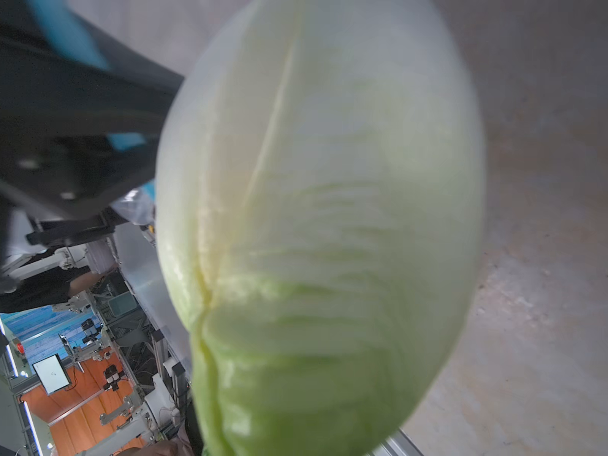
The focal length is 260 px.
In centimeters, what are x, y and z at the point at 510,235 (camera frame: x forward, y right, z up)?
(12.6, 9.2, -0.3)

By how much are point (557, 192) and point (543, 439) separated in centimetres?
12.2

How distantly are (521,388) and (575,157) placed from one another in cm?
10.8

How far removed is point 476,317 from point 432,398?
0.071m

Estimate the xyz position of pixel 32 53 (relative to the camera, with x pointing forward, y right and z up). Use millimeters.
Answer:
(58, -67, 40)

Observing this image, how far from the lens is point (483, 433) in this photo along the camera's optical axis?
0.531 ft

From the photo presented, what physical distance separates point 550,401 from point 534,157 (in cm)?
11.2

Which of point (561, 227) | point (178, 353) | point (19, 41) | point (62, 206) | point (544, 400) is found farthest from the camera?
point (178, 353)

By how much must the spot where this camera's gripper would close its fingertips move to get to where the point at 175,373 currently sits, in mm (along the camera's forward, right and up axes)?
(505, -318, -289)

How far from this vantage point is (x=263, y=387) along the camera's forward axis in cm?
5.3

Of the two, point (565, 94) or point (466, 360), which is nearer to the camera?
point (565, 94)

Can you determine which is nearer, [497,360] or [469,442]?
[497,360]

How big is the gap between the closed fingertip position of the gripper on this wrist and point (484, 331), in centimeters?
11.8

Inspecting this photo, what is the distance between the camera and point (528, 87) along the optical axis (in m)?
0.110

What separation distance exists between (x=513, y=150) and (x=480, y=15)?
2.00 inches

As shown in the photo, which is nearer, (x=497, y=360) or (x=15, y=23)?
(x=15, y=23)

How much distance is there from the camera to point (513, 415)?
0.148 metres

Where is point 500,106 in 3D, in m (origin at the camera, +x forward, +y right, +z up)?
(0.116, 0.078, 0.045)

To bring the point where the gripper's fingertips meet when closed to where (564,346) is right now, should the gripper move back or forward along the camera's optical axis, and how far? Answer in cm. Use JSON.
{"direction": "forward", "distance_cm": 3.4}

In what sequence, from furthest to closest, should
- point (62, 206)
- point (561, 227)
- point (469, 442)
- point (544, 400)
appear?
point (469, 442) → point (544, 400) → point (561, 227) → point (62, 206)

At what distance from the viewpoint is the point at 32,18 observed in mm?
59

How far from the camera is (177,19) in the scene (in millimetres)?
224

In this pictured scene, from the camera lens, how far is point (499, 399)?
0.150 meters

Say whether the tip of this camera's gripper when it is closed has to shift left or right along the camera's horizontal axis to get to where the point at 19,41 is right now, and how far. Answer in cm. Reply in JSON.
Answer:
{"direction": "left", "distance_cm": 5.9}

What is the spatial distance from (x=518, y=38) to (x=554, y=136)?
3.6 cm

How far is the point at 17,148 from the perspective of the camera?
2.53 inches

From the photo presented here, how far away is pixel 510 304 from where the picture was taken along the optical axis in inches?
5.26
